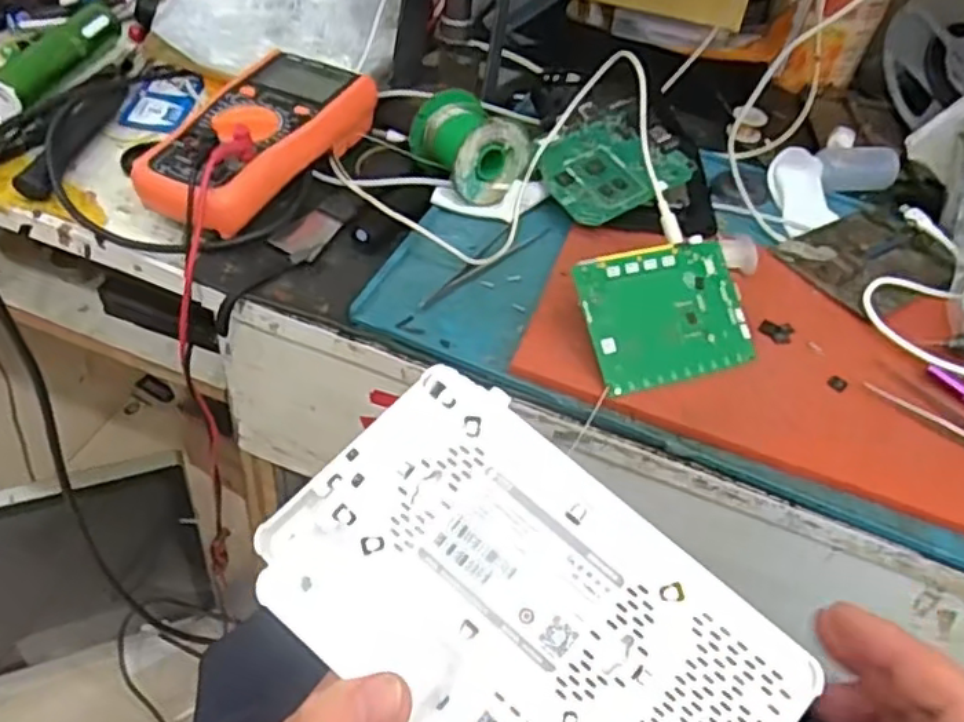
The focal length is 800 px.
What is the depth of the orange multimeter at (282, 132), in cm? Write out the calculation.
Edge pixels: (160, 215), (351, 72)
Real size ≈ 16.7 cm
Size in the image = √((351 - 160)² + (215 - 72)²) = 239 px
Distance = focal length · real size / size in the image = 800 · 16.7 / 239 = 55.9 cm
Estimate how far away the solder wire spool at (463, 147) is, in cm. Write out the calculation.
Edge pixels: (422, 102), (516, 180)
Real size ≈ 8.8 cm
Size in the image = √((516 - 422)² + (180 - 102)²) = 122 px
Distance = focal length · real size / size in the image = 800 · 8.8 / 122 = 57.7 cm
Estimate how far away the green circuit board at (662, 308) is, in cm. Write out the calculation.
Edge pixels: (587, 332), (739, 293)
Real size ≈ 9.6 cm
Size in the image = √((739 - 587)² + (332 - 293)²) = 157 px
Distance = focal length · real size / size in the image = 800 · 9.6 / 157 = 48.9 cm
